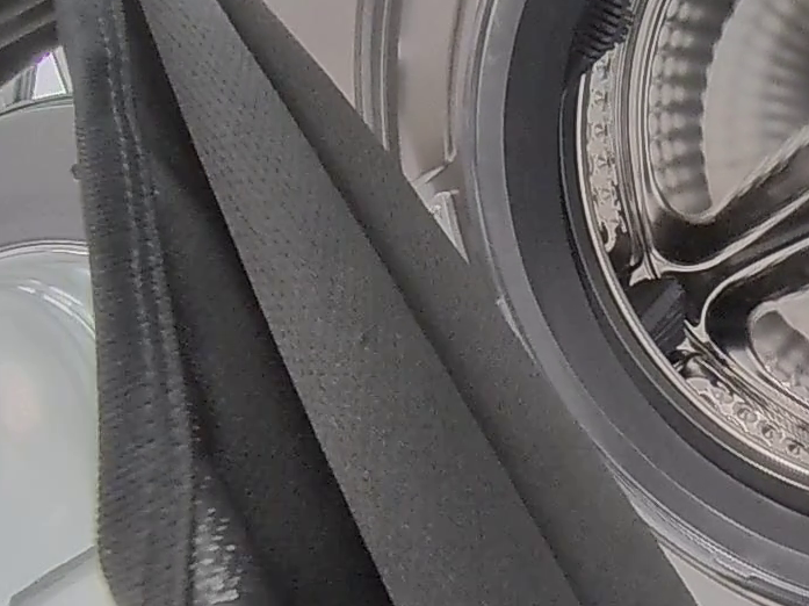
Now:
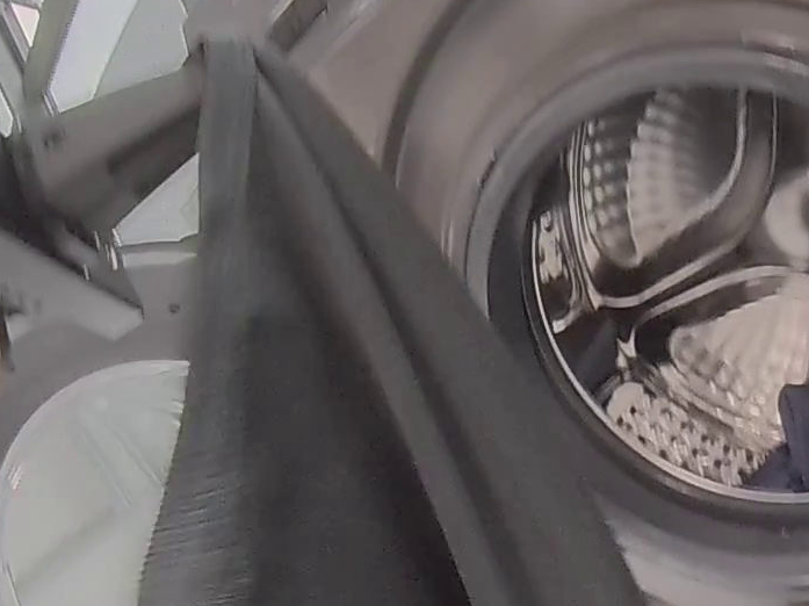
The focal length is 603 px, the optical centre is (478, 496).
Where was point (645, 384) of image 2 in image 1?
[716, 377]
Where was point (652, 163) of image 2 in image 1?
[734, 87]
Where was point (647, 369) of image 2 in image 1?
[719, 358]
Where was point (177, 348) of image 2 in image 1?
[70, 220]
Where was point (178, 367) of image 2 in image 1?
[68, 246]
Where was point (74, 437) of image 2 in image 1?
out of view
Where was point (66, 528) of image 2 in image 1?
out of view
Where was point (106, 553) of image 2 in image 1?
out of view
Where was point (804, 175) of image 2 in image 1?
out of view
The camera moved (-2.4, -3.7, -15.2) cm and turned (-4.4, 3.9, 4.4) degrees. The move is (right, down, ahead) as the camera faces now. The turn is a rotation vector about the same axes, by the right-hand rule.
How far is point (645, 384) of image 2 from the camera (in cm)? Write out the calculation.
Match in image 1: (716, 377)
Lens distortion: too large to triangulate
Depth by eye ≈ 66.3 cm
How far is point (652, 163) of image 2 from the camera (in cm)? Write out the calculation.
Match in image 1: (734, 87)
Lens distortion: too large to triangulate
Depth by eye ≈ 53.1 cm
